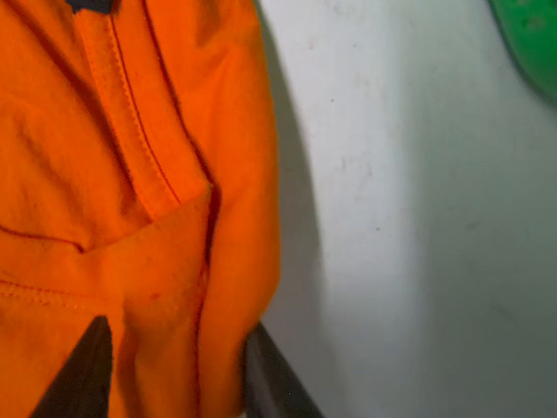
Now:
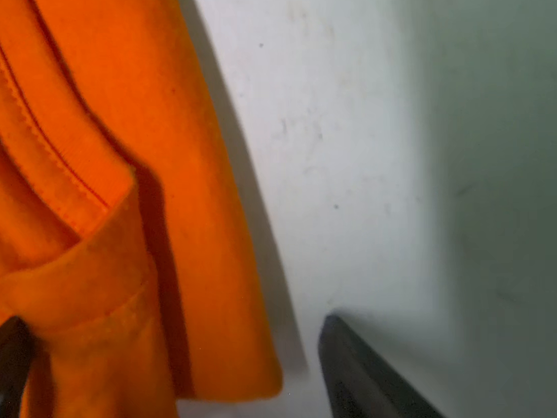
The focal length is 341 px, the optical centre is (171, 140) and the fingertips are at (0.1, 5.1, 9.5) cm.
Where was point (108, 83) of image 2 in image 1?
[205, 117]
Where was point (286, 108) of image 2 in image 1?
[346, 149]
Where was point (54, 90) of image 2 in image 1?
[165, 116]
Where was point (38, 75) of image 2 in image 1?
[154, 103]
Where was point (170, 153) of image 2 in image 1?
[239, 176]
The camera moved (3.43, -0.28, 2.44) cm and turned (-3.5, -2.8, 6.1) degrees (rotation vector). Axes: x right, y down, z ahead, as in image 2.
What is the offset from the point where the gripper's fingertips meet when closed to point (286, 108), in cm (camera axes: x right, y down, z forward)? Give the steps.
In image 1: (346, 149)
Lens distortion: small
Without the rotation = (346, 149) rotated by (3.5, 2.8, -6.1) degrees = (367, 108)
Shift in x = 367 − 286 = 81 px
Pixels from centre = 367 − 171 = 196 px
Depth = (focal length × move right − pixels from centre × move ahead) ÷ shift = (341 × 3.43 − 196 × 2.44) ÷ 81 = (1169.63 − 478.24) ÷ 81 = 691.39 ÷ 81 = 8.5 cm
Right of the camera = (x − centre x) × depth ÷ focal length = (286 − 171) × 8.5 ÷ 341 = 2.9 cm
Down from the camera = (y − centre y) × depth ÷ focal length = (108 − 140) × 8.5 ÷ 341 = -0.8 cm
From the fingertips = (right, down, depth) − fingertips = (2.9, -0.8, 8.5) − (0.1, 5.1, 9.5) = (2.8, -5.9, -1.0) cm
Between the fingers? no
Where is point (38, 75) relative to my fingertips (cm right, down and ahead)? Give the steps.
In image 1: (154, 103)
Lens distortion: small
Without the rotation = (154, 103) rotated by (3.5, 2.8, -6.1) degrees = (166, 83)
Shift in x = 166 − 38 = 128 px
Pixels from centre = 166 − 171 = -5 px
Depth = (focal length × move right − pixels from centre × move ahead) ÷ shift = (341 × 3.43 − (-5) × 2.44) ÷ 128 = (1169.63 − (-12.2)) ÷ 128 = 1181.83 ÷ 128 = 9.2 cm
Right of the camera ≈ -3.6 cm
Down from the camera ≈ -1.6 cm
From the fingertips = (right, down, depth) − fingertips = (-3.6, -1.6, 9.2) − (0.1, 5.1, 9.5) = (-3.7, -6.7, -0.3) cm
Between the fingers? no
